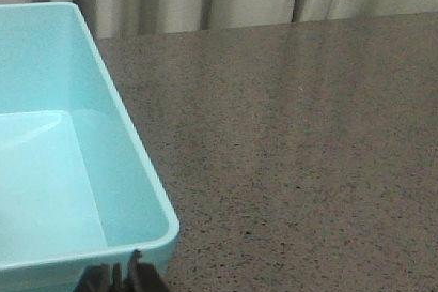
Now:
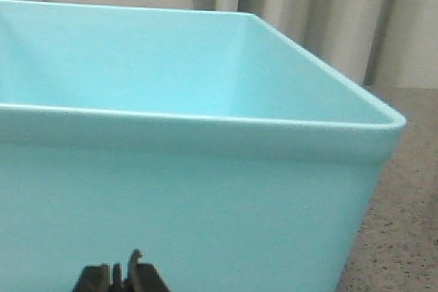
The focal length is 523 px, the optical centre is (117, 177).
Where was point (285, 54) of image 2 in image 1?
[102, 80]
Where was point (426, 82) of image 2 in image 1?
[254, 19]
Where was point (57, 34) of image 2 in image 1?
out of view
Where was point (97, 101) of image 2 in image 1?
out of view
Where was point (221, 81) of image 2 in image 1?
[57, 71]
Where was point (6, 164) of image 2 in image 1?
out of view
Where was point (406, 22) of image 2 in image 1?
out of view
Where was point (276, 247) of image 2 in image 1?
out of view
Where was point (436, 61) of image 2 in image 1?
out of view
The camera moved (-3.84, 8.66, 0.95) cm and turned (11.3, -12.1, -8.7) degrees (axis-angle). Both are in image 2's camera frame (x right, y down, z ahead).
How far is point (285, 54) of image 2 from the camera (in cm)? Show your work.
Same point in image 1: (102, 80)
Lens distortion: small
Corrected for the turn = (102, 80) rotated by (-11.3, 12.1, 8.7) degrees = (220, 191)
Shift in y = 191 - 54 = 137 px
Pixels from centre = 191 - 177 = 14 px
Depth = (focal length * move down - pixels from centre * move ahead) / shift = (523 * 8.66 - 14 * 0.95) / 137 = (4529.18 - 13.3) / 137 = 4515.88 / 137 = 33.0 cm
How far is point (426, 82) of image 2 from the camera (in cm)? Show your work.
Same point in image 1: (254, 19)
Lens distortion: small
Corrected for the turn = (254, 19) rotated by (-11.3, 12.1, 8.7) degrees = (389, 150)
Shift in y = 150 - 82 = 68 px
Pixels from centre = 150 - 177 = -27 px
Depth = (focal length * move down - pixels from centre * move ahead) / shift = (523 * 8.66 - (-27) * 0.95) / 68 = (4529.18 - (-25.65)) / 68 = 4554.83 / 68 = 67.0 cm
